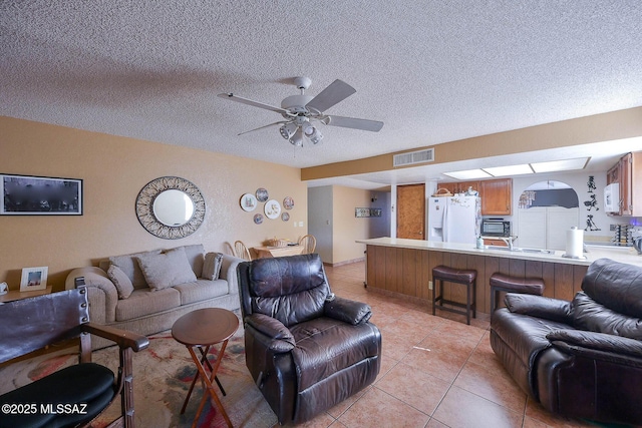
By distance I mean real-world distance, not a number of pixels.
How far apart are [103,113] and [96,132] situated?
2.83 feet

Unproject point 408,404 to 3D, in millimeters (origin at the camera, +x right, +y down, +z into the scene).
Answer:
(639, 1388, 1833)

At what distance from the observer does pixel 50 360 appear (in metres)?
2.40

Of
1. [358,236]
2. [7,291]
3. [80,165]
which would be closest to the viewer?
[7,291]

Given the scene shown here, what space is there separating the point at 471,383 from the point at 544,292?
1.71 meters

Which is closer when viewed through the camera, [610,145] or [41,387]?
[41,387]

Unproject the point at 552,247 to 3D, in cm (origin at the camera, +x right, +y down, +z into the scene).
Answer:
(463, 66, 504)

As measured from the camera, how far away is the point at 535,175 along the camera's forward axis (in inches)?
199

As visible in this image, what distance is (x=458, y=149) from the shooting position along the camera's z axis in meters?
3.51

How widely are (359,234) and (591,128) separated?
5239 millimetres

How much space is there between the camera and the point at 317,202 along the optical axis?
6.90 m

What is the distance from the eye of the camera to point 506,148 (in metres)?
3.13

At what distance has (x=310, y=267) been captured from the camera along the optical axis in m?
2.46

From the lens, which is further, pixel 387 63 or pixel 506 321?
pixel 506 321

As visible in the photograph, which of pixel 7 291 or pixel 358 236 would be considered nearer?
pixel 7 291

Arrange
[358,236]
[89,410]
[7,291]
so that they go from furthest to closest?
1. [358,236]
2. [7,291]
3. [89,410]

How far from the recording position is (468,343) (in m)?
2.68

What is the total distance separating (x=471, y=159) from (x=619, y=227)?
3.07 meters

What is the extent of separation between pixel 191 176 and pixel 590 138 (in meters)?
5.13

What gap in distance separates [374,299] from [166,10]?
407 centimetres

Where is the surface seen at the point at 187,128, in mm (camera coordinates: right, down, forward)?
(-1657, -1055, 3115)

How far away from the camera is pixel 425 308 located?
3.71 metres

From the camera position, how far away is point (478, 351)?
8.25ft
